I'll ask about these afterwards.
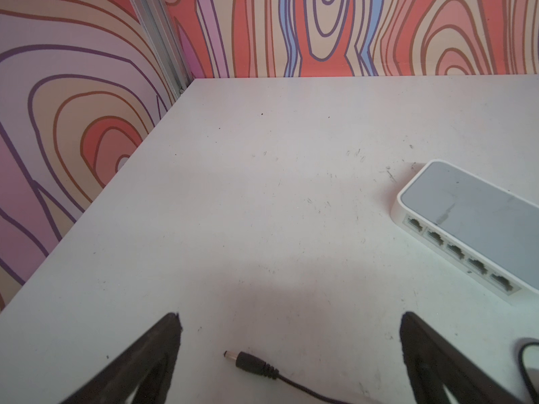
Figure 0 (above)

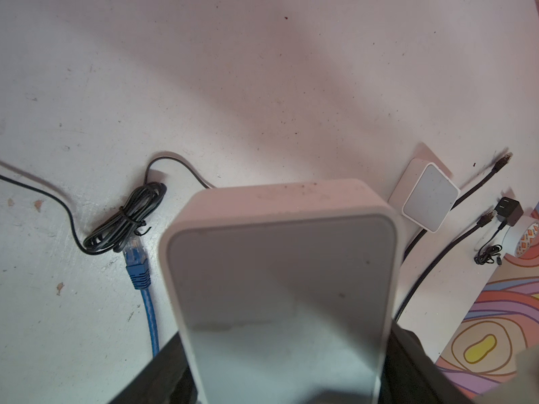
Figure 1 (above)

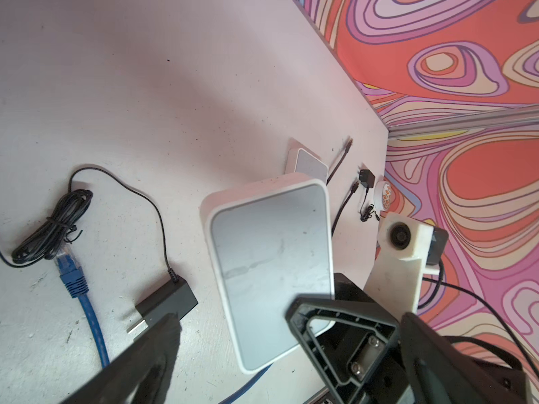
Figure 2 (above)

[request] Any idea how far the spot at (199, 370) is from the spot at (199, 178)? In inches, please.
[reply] 9.3
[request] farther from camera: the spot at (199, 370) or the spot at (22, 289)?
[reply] spot at (199, 370)
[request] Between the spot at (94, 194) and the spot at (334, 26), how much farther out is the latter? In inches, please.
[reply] 9.4
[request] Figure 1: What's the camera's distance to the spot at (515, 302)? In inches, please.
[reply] 20.0
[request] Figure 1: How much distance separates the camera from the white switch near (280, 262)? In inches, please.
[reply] 2.5
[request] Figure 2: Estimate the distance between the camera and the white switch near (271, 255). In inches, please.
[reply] 4.9
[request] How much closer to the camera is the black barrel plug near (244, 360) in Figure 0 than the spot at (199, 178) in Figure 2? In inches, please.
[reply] 5.8
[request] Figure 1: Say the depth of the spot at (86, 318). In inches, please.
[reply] 8.0
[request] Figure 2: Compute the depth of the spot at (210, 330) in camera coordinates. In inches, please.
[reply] 12.5
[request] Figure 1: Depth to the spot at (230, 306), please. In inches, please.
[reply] 2.7
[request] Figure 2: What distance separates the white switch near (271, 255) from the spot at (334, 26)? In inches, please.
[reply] 20.7
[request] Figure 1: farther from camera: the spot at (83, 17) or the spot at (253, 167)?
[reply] spot at (253, 167)
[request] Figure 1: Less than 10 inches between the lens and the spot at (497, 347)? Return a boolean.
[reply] false
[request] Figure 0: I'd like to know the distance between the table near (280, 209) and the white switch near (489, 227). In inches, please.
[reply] 6.4
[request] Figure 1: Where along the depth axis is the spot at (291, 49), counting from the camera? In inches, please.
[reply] 7.2
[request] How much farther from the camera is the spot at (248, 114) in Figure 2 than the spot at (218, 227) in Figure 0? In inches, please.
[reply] 4.9
